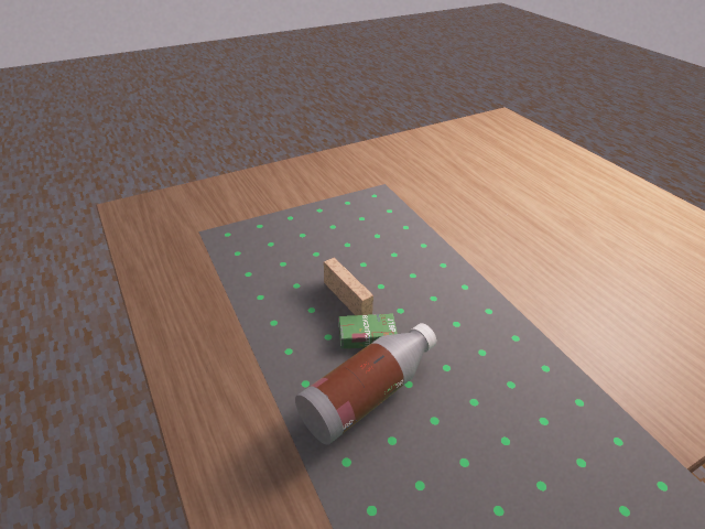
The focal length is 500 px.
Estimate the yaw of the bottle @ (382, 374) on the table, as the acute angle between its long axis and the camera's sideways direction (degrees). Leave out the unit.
42
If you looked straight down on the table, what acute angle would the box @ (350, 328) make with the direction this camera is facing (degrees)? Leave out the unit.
84
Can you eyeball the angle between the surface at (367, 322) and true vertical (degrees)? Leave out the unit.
90
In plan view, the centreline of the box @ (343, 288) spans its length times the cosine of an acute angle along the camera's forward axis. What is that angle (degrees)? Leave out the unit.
35
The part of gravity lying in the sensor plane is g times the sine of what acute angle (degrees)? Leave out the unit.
50
